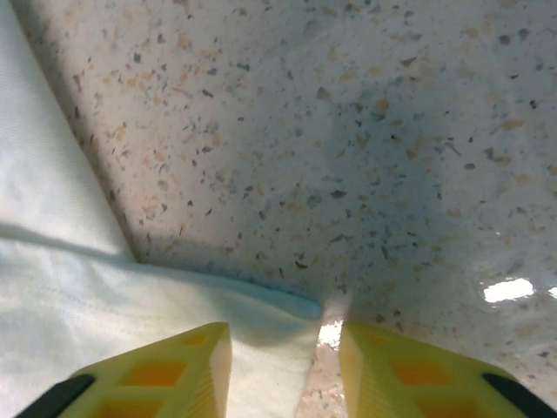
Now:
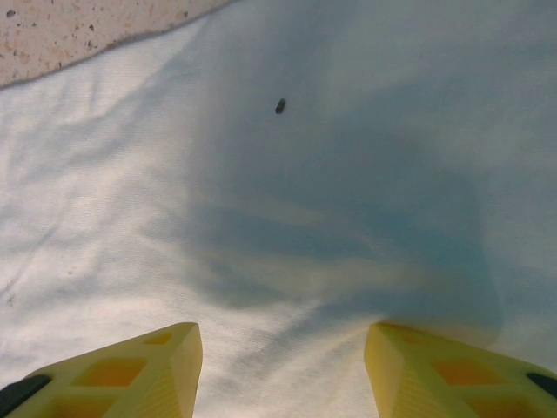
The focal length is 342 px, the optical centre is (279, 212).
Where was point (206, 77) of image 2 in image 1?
out of view
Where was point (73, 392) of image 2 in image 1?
on the gripper
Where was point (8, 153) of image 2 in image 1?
out of view
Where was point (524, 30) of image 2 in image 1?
out of view
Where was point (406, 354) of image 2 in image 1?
on the gripper
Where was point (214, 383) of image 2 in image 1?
out of view
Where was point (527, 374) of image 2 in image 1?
on the gripper
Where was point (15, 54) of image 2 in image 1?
out of view
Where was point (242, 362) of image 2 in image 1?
out of view
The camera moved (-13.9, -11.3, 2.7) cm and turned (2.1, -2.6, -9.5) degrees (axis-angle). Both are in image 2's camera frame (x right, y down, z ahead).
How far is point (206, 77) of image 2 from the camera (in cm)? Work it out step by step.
Match in image 1: out of view, so can't triangulate
Depth by eye: about 9.8 cm
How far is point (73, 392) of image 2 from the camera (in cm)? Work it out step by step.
Match in image 1: it moves with the camera, so can't triangulate
Depth by eye: about 5.8 cm
